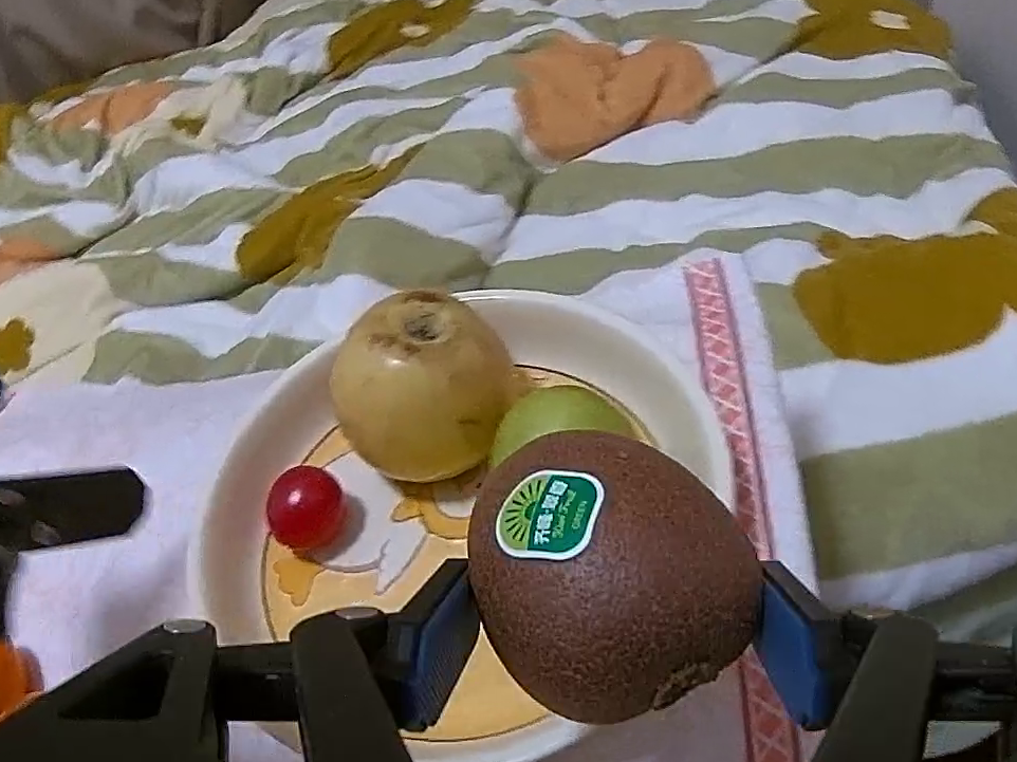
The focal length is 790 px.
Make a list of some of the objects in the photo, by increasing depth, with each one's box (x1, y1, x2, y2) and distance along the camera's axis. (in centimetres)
1. green fruit: [489, 385, 635, 468]; 25.9 cm
2. red cherry tomato: [266, 465, 346, 552]; 27.8 cm

